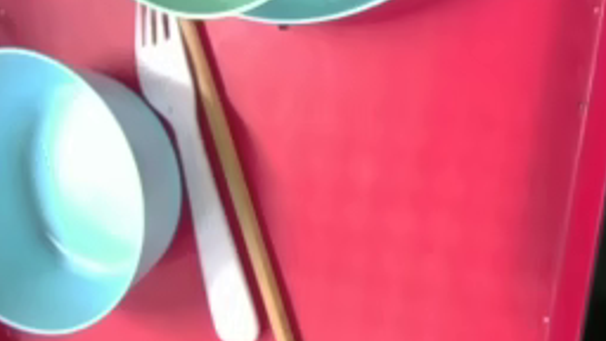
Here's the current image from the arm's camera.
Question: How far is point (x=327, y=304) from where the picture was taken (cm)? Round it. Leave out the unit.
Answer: 33

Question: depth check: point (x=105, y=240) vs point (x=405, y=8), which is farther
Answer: point (x=105, y=240)

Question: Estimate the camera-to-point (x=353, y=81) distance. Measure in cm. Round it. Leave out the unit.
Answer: 31

